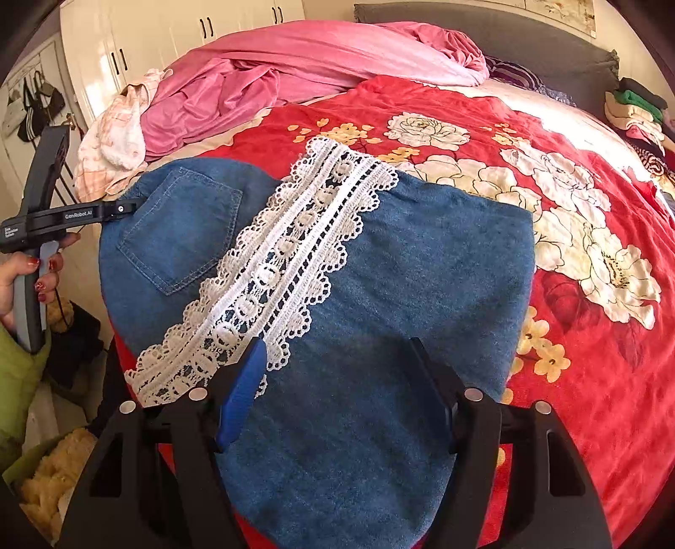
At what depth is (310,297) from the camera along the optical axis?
0.129 metres

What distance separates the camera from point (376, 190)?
0.484 feet

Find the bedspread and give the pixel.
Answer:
(591, 380)

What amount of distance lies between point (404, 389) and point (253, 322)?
0.080 meters

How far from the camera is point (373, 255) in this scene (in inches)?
5.14

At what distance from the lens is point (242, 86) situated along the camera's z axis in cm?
45.9

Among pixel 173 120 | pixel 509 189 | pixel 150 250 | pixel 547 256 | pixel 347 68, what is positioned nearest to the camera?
pixel 547 256

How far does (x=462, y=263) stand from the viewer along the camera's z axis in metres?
0.121

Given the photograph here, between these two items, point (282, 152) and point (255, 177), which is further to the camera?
point (282, 152)

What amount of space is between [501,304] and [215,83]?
2.352 feet

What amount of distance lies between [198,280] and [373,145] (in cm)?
22.6

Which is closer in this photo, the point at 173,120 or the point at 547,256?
the point at 547,256

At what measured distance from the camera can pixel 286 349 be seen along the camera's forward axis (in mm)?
120

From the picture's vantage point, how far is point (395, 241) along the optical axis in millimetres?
132

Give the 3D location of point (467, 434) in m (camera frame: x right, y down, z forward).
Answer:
(0.037, 0.044, 0.056)

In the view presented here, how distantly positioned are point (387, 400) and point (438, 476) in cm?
4.2

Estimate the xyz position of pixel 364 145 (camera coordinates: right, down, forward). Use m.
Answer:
(0.033, -0.148, 0.263)

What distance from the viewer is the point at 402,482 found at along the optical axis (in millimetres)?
77
